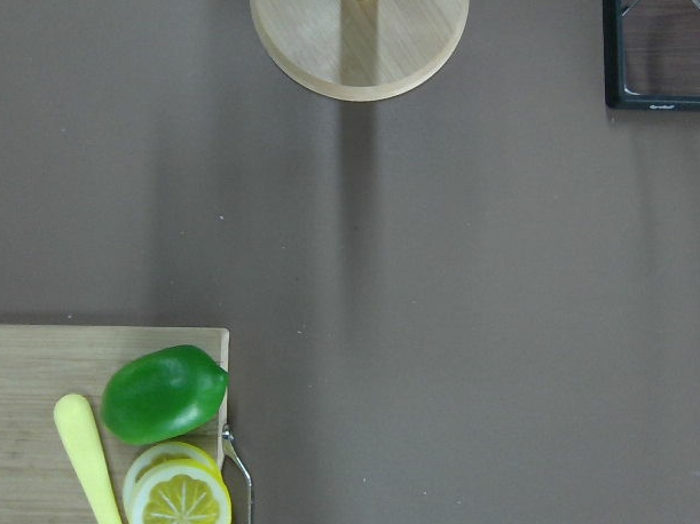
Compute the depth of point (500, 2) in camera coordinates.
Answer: 0.373 m
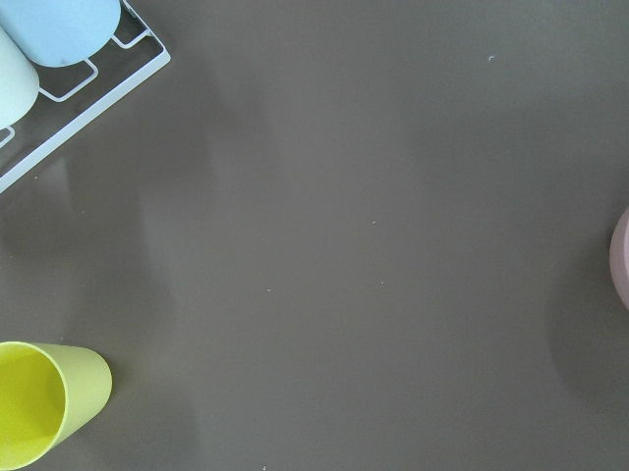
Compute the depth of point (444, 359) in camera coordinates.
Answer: 0.353 m
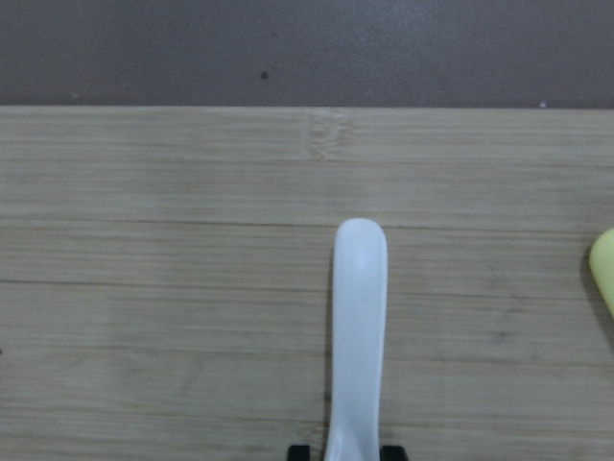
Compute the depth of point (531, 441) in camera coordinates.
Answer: 0.150 m
